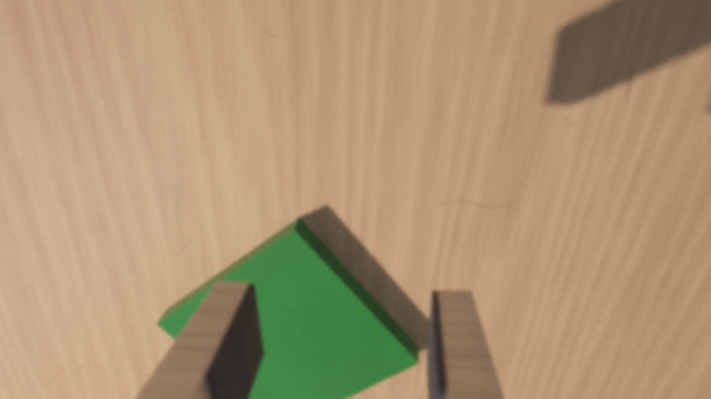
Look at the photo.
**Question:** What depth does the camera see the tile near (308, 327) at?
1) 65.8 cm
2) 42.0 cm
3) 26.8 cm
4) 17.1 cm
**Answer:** 4

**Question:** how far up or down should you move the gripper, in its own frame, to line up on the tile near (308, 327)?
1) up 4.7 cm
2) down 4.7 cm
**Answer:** 2

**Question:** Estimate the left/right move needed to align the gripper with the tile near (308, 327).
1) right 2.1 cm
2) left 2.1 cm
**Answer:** 2

